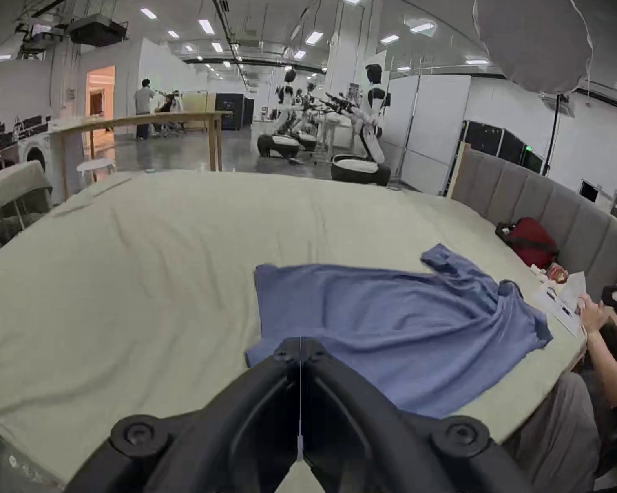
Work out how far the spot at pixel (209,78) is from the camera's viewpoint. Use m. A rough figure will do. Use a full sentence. The depth of the spot at pixel (209,78) is 5.88 meters.
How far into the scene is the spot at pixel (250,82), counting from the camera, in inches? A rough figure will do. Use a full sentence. Looking through the camera, the spot at pixel (250,82) is about 250 inches away.
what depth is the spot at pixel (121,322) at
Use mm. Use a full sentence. The camera is separated from the spot at pixel (121,322) by 265 millimeters.
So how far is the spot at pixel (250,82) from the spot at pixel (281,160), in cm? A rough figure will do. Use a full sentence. As the crow flies, the spot at pixel (250,82) to the spot at pixel (281,160) is 516 centimeters.
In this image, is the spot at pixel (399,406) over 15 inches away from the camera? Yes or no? No.
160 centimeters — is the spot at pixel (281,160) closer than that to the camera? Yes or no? No.
